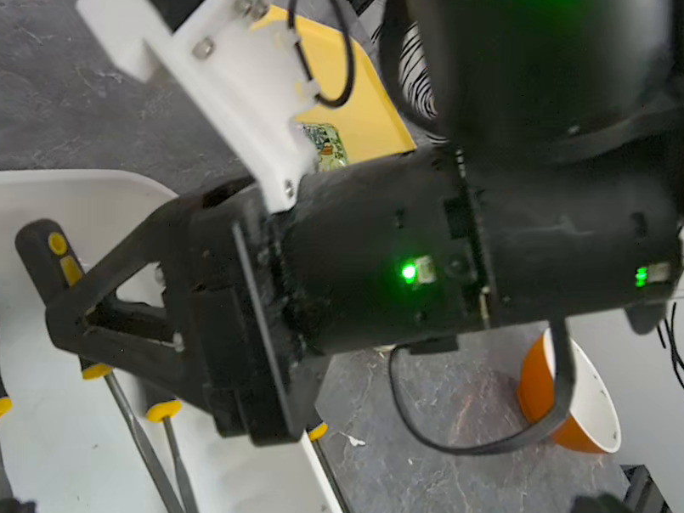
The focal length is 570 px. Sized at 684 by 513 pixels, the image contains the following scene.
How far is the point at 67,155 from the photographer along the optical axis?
0.34 m

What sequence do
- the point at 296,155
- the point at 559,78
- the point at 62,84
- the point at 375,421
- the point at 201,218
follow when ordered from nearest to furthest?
the point at 559,78
the point at 201,218
the point at 296,155
the point at 62,84
the point at 375,421

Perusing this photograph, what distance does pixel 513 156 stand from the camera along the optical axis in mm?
132

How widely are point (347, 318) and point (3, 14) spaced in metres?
0.34

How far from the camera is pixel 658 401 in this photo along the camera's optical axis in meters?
0.74

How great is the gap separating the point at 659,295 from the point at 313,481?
0.601ft

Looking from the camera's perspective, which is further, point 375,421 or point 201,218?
point 375,421

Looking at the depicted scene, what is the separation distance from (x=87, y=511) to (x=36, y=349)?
0.07 meters

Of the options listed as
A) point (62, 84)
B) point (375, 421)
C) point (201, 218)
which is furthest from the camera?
point (375, 421)

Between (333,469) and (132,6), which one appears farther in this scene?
(333,469)

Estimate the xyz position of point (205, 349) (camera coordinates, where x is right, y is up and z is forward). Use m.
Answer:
(-0.039, -0.024, 0.161)

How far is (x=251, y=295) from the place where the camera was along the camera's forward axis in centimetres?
15.4

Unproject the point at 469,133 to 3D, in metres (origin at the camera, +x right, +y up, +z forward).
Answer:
(0.029, 0.027, 0.133)

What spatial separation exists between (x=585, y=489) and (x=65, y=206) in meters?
0.57

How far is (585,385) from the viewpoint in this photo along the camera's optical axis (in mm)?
631

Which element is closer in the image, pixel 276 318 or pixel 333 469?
pixel 276 318

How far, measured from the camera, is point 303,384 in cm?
17.5

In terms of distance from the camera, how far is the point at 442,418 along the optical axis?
49.6 centimetres

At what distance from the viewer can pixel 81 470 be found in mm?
264

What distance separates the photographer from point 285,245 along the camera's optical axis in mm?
169

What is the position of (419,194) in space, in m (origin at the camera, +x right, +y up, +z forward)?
(0.021, 0.017, 0.159)

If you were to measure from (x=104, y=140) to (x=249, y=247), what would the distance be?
263 millimetres

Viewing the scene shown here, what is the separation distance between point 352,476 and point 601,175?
0.976ft
